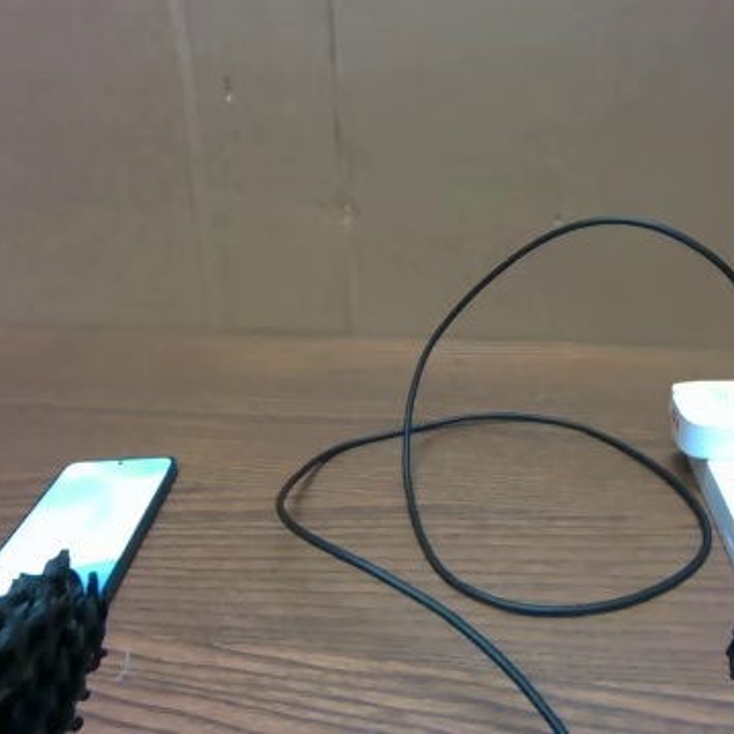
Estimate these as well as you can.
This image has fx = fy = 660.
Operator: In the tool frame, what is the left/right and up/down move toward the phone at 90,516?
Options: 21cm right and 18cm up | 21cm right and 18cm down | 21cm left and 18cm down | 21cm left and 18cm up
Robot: 21cm left and 18cm down
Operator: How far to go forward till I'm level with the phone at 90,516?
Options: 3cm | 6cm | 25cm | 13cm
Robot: 25cm
